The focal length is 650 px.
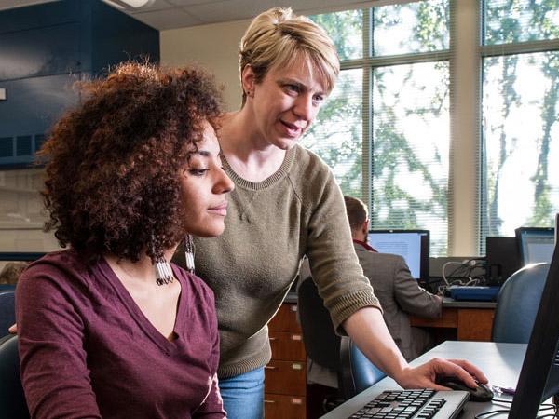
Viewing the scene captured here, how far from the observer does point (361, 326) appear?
1293mm

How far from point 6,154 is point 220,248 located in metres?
3.69

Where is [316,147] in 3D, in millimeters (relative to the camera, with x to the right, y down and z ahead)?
(277, -465, 4897)

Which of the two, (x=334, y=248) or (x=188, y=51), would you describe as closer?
(x=334, y=248)

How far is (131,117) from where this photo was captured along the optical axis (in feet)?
3.10

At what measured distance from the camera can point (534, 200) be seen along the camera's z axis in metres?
4.23

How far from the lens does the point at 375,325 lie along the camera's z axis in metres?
1.29

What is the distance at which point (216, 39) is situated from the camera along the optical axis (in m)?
5.02

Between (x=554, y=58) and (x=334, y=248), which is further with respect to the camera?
(x=554, y=58)

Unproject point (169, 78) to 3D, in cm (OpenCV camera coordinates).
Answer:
(-17, -21, 104)

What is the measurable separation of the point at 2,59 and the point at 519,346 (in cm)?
407

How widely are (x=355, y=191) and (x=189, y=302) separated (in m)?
3.76

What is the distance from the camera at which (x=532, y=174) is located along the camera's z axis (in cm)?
425

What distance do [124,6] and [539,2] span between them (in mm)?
2695

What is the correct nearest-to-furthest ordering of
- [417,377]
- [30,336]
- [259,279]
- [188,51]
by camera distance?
[30,336] < [417,377] < [259,279] < [188,51]

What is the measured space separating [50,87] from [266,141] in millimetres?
3476

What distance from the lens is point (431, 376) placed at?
1.13 m

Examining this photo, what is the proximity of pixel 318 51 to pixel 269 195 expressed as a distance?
320 millimetres

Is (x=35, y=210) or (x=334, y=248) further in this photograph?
(x=35, y=210)

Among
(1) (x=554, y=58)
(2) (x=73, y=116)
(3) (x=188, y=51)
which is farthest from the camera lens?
(3) (x=188, y=51)

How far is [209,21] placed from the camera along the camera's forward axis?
4.95 m

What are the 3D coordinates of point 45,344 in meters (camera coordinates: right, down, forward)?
(-0.28, 0.16, 0.80)

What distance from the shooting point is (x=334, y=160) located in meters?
4.84
